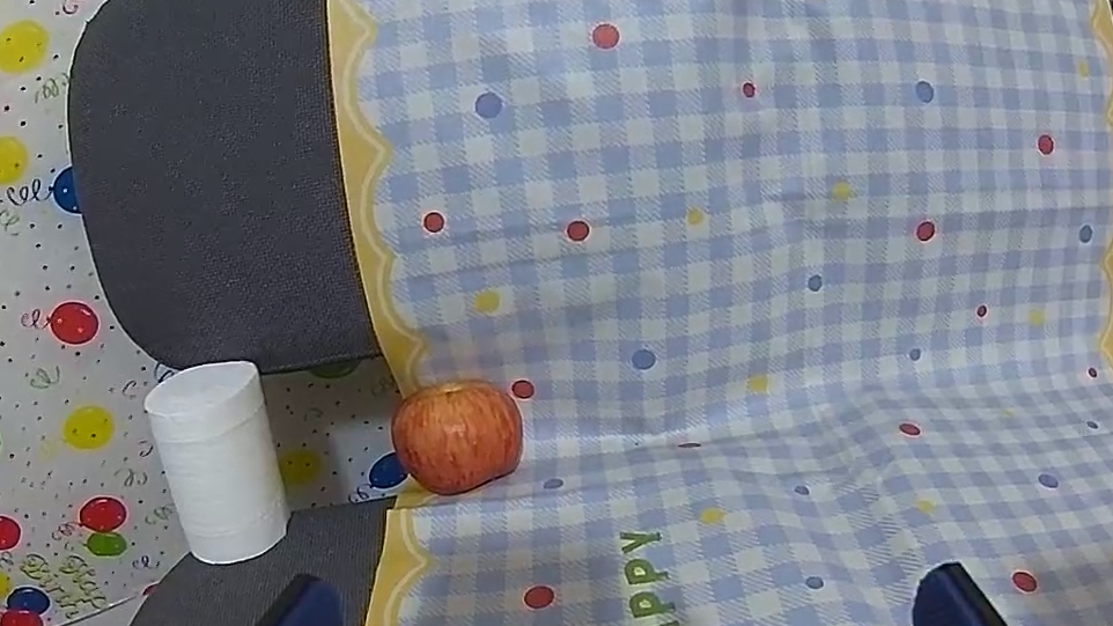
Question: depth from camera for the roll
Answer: Approx. 34.3 centimetres

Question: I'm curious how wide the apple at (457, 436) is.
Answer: Approx. 8.1 centimetres

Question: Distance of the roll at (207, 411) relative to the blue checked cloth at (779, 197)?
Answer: Approx. 36.7 centimetres

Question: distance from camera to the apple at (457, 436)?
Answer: Approx. 41.4 centimetres

